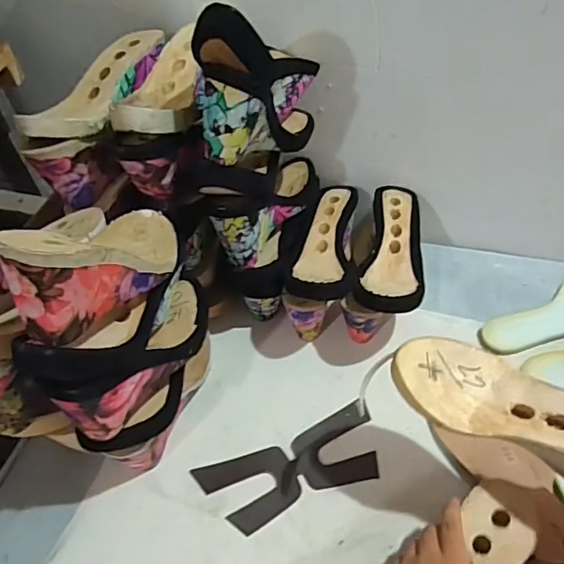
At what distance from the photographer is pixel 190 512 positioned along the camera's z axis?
0.567 meters

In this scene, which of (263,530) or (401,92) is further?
(401,92)

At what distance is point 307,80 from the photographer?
599mm

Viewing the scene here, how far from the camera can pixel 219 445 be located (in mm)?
619

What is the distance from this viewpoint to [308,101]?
2.198ft

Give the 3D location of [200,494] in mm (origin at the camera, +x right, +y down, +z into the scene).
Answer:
(-91, 236, 579)

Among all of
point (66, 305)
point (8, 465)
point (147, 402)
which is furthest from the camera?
point (8, 465)

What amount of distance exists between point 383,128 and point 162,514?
21.06 inches

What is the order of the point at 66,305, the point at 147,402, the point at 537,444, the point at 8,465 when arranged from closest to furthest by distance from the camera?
the point at 66,305
the point at 537,444
the point at 147,402
the point at 8,465

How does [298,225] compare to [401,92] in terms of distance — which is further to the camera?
[298,225]

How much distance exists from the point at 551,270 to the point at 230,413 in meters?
0.493

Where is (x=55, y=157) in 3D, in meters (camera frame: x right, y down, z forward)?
(-0.225, -0.124, 0.514)

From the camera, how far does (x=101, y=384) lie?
43.6 centimetres

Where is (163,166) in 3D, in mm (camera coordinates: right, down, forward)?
(-120, -117, 525)

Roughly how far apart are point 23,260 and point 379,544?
1.431 ft

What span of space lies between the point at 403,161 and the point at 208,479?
0.473 m

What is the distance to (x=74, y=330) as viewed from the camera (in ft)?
1.273

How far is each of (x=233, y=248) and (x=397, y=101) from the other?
0.275 metres

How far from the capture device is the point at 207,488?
0.584m

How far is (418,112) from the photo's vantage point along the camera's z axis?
638mm

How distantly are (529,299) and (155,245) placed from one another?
1.710 ft

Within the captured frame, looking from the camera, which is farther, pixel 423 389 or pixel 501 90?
pixel 501 90

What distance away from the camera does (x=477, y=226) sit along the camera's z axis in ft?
2.335
